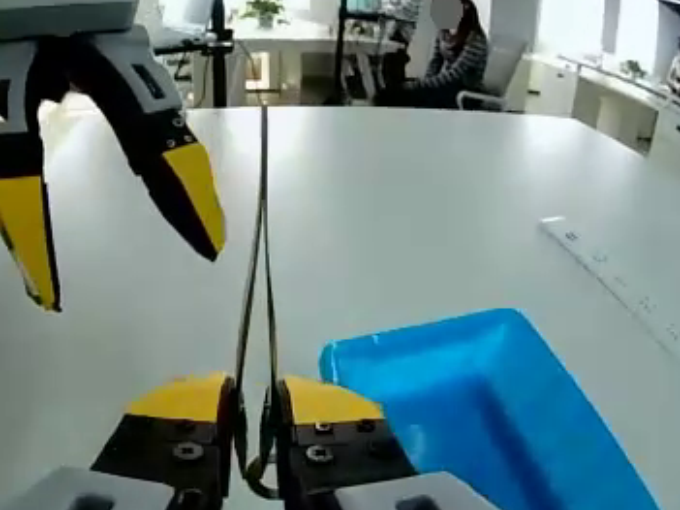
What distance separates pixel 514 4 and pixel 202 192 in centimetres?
446.6

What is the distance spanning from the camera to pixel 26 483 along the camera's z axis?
136mm

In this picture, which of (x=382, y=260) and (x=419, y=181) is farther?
(x=419, y=181)

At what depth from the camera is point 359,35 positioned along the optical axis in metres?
2.024

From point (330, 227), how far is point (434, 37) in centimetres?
211.4

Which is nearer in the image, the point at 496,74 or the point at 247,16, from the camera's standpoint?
the point at 496,74

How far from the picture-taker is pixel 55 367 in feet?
0.657

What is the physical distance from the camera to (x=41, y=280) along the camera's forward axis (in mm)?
112

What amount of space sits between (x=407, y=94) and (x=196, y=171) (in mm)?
2182

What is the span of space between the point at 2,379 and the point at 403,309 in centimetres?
27.5

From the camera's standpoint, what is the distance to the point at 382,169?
0.504 meters

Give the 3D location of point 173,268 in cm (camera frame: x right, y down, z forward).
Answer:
(-12.8, 1.3, 30.0)

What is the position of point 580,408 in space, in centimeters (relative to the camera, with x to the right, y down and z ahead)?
(12.4, 8.0, 17.1)

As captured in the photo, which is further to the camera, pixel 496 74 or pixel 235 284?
pixel 496 74

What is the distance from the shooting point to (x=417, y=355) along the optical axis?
0.695 feet

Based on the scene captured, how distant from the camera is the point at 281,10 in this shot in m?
2.753

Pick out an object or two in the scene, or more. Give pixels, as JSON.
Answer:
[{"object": "tweezers", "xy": [260, 243]}]

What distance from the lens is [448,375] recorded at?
0.231 meters
